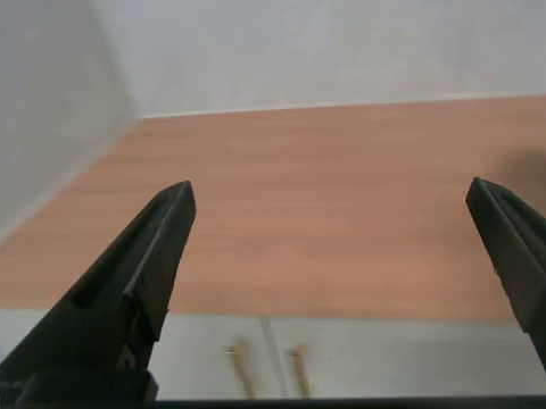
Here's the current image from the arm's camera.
How far is it from the point at x=200, y=144 over to the worktop at x=319, y=273 (inches)? Answer in JSON.
Answer:
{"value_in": 17.8}
How far is it from the point at x=16, y=16 over to the point at x=141, y=109 (inches)? Answer in JSON.
Answer:
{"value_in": 12.9}
How far is it from the point at x=346, y=285 over to the point at x=437, y=219 (inches)? Answer in JSON.
Answer:
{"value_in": 6.7}
How far is it from the point at x=311, y=43 over to the point at x=466, y=93 (inches)? Answer in JSON.
Answer:
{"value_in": 14.5}
